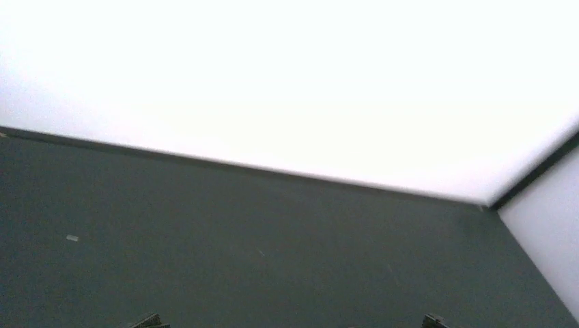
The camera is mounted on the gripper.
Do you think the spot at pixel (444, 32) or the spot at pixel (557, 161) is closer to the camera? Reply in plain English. Closer: the spot at pixel (444, 32)
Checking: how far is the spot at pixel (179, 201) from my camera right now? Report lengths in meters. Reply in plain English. The depth is 0.502 meters.
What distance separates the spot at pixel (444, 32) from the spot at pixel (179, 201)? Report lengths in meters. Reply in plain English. Somewhere around 0.513 meters.
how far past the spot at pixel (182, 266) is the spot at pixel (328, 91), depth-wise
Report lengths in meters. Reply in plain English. That's about 0.095 meters.
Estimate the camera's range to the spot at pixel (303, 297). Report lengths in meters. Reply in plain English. The depth is 0.447 meters.
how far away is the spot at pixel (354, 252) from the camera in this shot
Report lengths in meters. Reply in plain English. It's roughly 0.538 meters from the lens.
